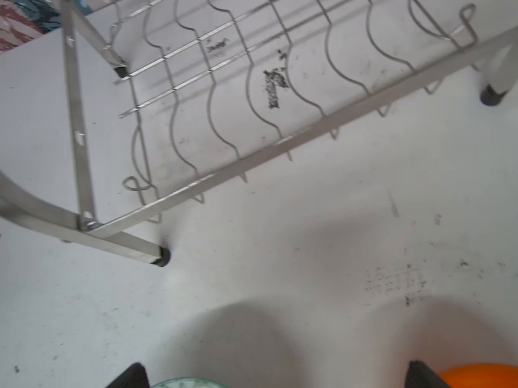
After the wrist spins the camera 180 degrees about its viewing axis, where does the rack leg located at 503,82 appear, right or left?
left
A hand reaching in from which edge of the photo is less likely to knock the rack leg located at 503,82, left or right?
left
